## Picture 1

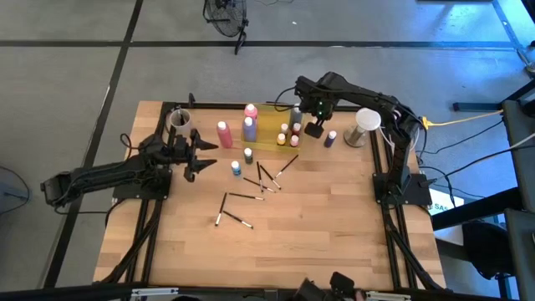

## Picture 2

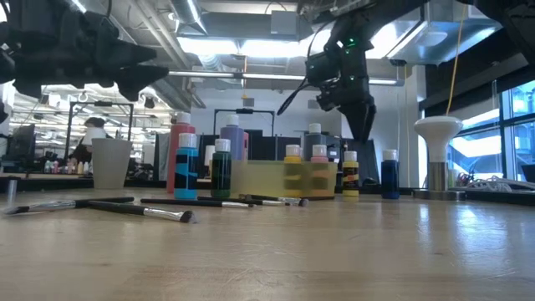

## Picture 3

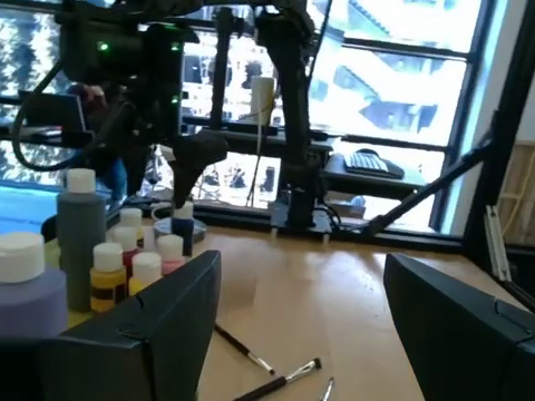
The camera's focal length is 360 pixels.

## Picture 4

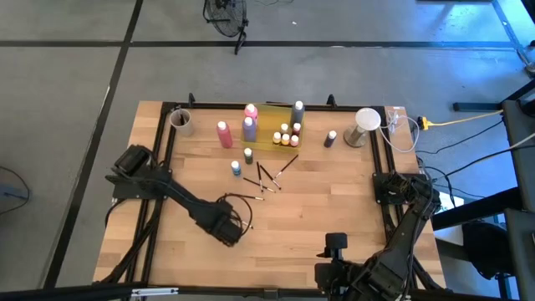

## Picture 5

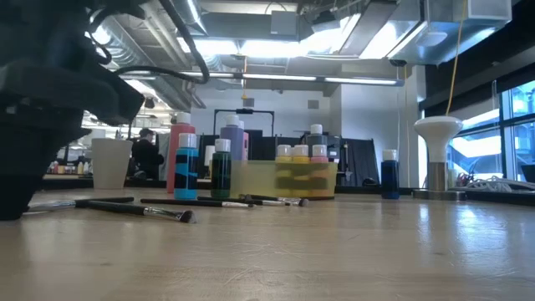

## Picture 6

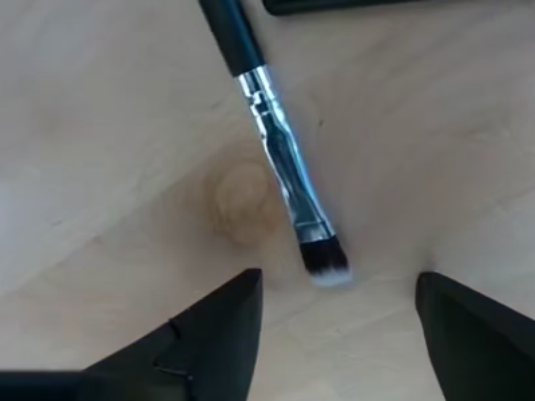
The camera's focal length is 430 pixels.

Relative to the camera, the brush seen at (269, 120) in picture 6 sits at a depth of 3.7 in.
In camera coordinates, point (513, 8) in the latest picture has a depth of 3.2 in.
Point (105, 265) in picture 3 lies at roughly 14.0 in from the camera.
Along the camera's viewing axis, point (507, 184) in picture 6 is 3.6 in out.
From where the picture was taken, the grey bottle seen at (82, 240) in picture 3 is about 15.5 in away.
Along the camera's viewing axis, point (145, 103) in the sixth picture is 3.8 in out.
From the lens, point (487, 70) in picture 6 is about 3.3 in away.
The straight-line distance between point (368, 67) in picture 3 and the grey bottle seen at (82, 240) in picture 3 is 133.0 in.
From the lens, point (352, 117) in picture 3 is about 135.2 in away.
